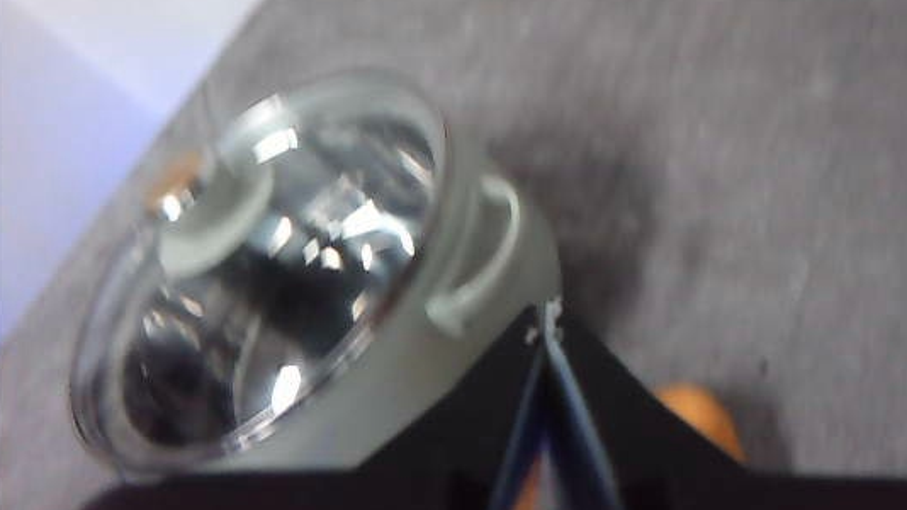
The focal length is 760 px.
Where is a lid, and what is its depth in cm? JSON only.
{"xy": [274, 245], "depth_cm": 49.0}
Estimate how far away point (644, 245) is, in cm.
45.2
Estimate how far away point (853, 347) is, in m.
0.356
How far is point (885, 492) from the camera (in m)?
0.058
